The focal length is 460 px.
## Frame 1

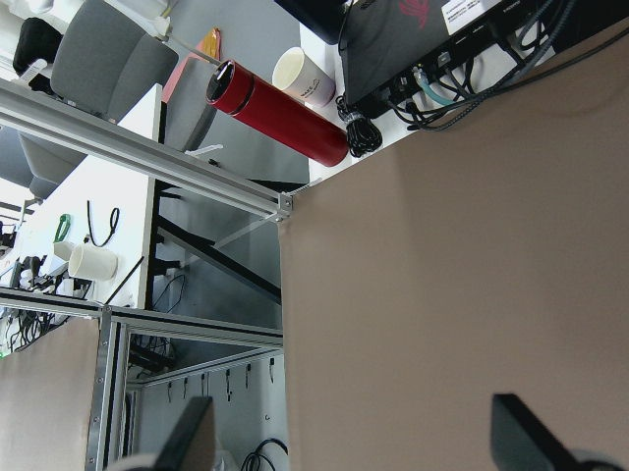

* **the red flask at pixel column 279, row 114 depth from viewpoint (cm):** 66.9
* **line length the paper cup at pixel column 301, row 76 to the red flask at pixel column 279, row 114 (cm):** 12.4
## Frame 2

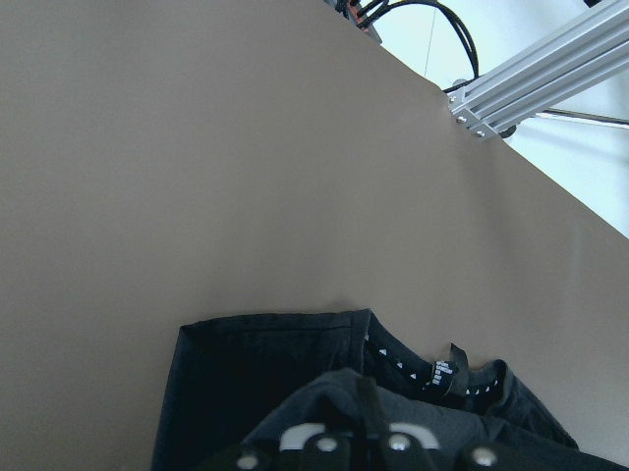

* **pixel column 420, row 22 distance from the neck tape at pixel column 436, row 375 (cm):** 53.2
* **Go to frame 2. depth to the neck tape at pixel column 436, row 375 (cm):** 40.0
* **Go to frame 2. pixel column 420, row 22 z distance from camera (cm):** 68.6
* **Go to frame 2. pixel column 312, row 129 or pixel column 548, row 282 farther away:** pixel column 548, row 282
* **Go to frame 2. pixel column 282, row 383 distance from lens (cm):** 32.4
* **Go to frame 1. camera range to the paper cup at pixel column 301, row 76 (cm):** 75.3
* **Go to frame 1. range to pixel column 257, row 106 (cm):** 64.3
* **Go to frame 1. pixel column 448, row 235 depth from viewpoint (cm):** 52.0
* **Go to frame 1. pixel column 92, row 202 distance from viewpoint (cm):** 154.6
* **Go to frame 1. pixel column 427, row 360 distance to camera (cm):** 50.4
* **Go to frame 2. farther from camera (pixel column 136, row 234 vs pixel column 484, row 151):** pixel column 484, row 151
